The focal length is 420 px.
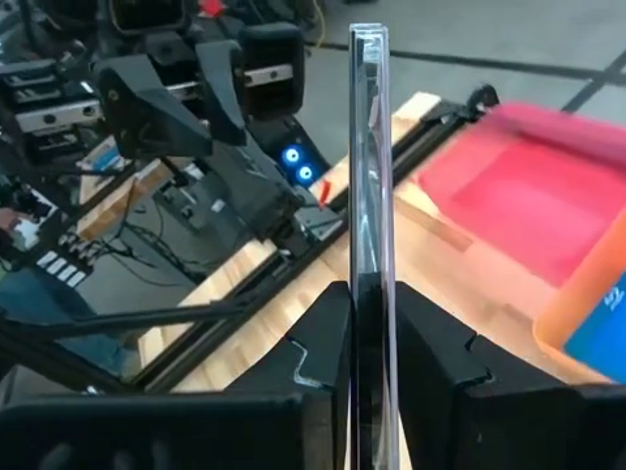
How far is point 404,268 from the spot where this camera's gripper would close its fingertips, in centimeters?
49.6

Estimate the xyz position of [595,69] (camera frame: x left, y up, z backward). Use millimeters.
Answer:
(-1290, 753, -1846)

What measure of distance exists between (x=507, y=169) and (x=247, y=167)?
38.3 cm

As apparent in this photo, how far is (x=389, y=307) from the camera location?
94mm

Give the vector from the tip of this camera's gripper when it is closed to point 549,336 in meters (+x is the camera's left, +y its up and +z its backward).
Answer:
(-0.200, -0.075, -0.267)

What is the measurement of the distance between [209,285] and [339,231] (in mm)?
292

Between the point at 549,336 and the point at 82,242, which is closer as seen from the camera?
the point at 549,336

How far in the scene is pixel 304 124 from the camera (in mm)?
3138

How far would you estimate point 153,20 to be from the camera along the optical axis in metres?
0.264

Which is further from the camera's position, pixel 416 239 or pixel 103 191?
pixel 103 191

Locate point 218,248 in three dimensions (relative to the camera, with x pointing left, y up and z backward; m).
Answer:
(0.526, -0.076, -2.413)

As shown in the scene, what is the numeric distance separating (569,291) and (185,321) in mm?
522

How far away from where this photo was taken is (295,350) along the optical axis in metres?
0.069

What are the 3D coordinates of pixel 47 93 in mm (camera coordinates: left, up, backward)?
(145, 78, -238)

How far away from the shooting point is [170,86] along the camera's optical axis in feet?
0.863

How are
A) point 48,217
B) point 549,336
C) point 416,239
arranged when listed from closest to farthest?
1. point 549,336
2. point 416,239
3. point 48,217

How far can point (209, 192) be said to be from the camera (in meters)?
2.653

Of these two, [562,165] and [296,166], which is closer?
[562,165]

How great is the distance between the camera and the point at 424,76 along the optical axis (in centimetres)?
265.3

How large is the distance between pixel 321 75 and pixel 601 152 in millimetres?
3355

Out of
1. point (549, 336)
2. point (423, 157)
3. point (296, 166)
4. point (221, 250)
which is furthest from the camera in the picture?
point (221, 250)

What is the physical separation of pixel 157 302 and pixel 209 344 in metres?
2.024

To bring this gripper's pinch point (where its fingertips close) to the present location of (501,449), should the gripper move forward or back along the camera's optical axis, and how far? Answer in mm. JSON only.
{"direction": "back", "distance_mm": 58}

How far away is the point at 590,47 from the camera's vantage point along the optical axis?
6.433 feet

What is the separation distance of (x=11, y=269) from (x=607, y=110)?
2395 mm

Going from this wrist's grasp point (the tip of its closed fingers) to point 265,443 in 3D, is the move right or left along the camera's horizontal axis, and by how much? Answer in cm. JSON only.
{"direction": "left", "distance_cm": 2.0}

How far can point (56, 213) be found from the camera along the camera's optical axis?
5.639 feet
